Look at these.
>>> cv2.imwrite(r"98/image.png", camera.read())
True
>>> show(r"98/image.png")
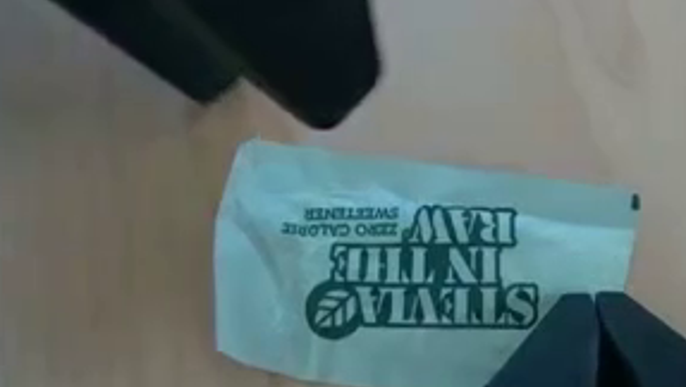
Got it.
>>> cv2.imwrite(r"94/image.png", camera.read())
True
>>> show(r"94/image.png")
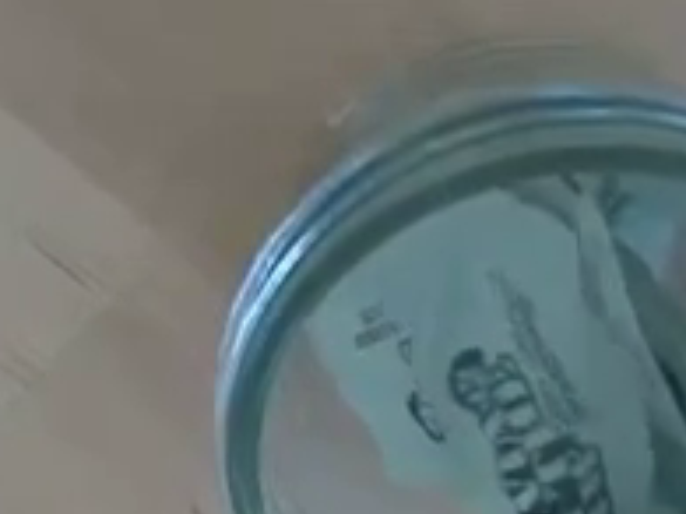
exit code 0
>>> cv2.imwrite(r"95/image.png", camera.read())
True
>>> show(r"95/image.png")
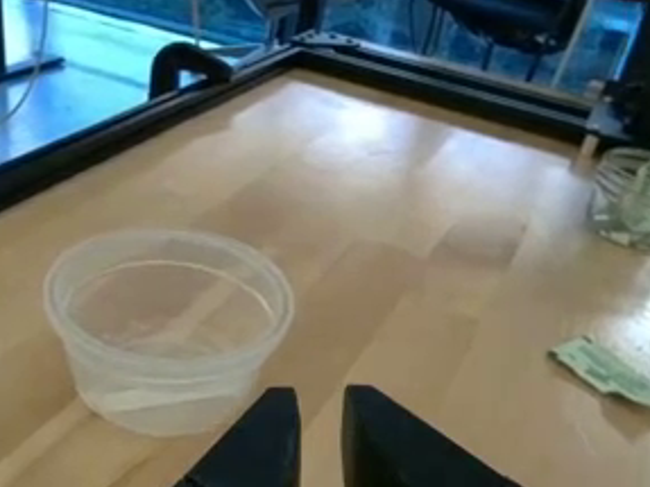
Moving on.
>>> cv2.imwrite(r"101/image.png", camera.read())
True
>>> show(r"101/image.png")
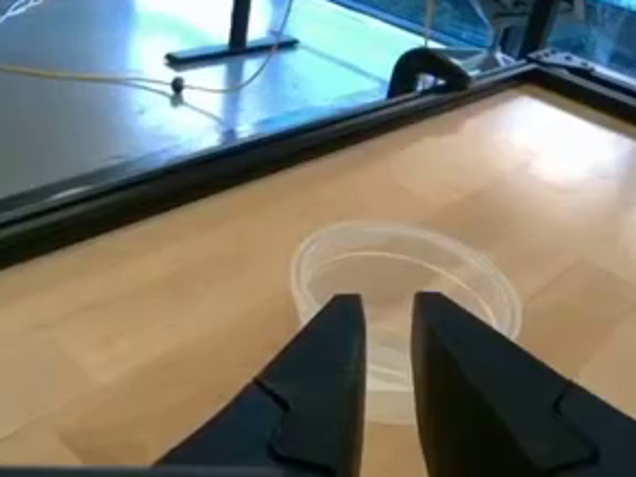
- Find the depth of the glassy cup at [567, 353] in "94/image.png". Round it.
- It's about 11 cm away.
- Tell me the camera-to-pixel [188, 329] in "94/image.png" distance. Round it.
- Approximately 16 cm.
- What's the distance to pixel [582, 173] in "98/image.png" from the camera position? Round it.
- The camera is 12 cm from pixel [582, 173] in "98/image.png".
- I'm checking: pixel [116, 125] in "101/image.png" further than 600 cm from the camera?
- Nope
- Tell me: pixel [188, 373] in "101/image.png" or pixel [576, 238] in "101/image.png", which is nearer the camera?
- Pixel [188, 373] in "101/image.png", I think.
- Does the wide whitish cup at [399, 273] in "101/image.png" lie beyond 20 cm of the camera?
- Yep
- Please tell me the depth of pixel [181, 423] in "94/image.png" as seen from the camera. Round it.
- The depth is 16 cm.
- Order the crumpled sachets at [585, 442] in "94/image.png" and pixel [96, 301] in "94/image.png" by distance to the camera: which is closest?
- The crumpled sachets at [585, 442] in "94/image.png" is in front.
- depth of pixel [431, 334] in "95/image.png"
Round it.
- I'd say 42 cm.
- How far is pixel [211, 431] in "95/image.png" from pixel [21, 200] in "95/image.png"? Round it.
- About 24 cm, straight-line.
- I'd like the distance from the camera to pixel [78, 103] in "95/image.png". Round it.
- Depth: 300 cm.
